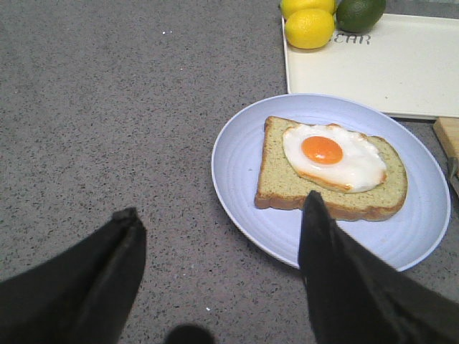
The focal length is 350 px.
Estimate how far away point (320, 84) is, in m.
0.48
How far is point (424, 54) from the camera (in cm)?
54.3
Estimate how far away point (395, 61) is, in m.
0.53
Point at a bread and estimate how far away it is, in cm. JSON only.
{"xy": [282, 190], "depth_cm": 32.6}
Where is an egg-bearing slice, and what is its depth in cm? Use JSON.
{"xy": [330, 155], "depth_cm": 34.2}
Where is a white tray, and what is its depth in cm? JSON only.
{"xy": [399, 68], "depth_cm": 51.4}
